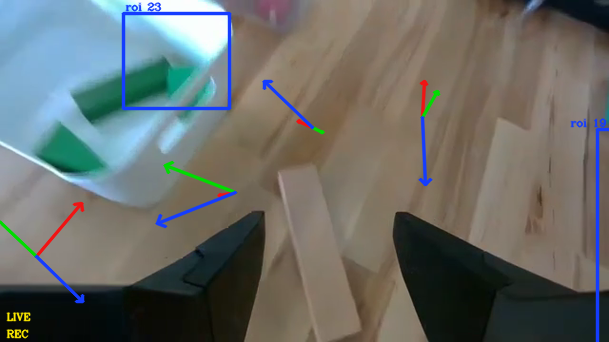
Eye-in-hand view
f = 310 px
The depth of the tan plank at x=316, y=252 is 21.9 cm.
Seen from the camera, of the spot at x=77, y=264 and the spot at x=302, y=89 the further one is the spot at x=302, y=89.
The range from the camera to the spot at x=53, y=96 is 24.4 cm.
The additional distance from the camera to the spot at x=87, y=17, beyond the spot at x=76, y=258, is 6.0 cm.
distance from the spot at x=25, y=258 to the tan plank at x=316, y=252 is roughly 19.3 cm
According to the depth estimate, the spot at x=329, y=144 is 26.3 cm from the camera.
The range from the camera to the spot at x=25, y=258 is 20.1 cm.
